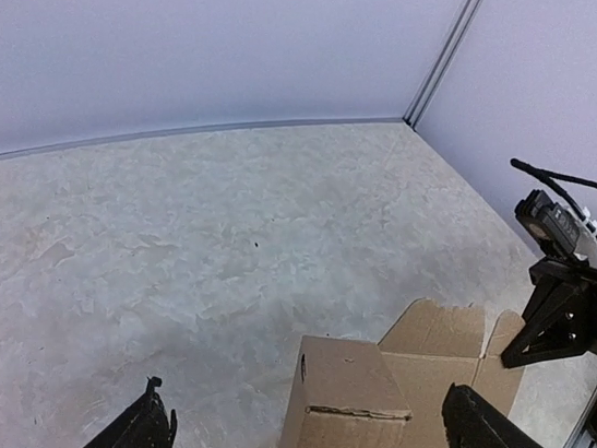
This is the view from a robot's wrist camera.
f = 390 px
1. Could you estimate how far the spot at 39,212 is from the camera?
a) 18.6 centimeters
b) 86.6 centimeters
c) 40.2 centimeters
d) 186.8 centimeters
c
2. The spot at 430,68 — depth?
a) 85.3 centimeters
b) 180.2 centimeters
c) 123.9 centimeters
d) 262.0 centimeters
a
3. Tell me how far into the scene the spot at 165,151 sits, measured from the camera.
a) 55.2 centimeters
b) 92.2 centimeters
a
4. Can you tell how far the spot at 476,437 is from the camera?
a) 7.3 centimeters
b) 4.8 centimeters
a
